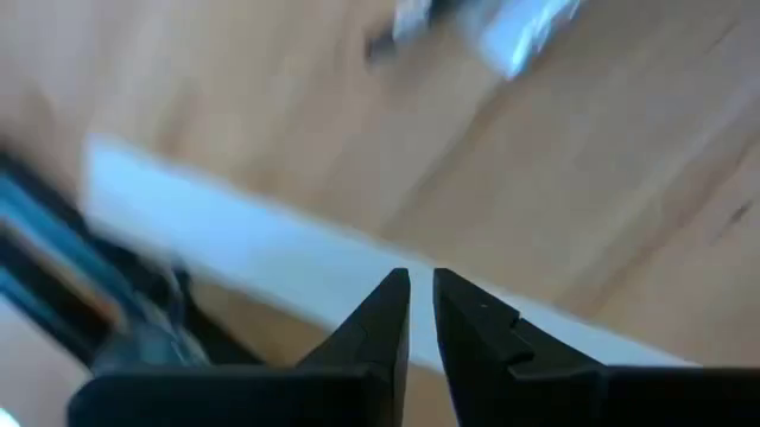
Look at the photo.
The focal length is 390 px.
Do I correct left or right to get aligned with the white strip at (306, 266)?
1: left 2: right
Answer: 1: left
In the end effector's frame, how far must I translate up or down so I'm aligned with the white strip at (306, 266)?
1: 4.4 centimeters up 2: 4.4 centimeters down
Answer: 2: 4.4 centimeters down
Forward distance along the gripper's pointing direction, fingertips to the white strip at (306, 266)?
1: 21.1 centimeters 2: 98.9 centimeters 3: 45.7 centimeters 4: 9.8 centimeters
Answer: 4: 9.8 centimeters
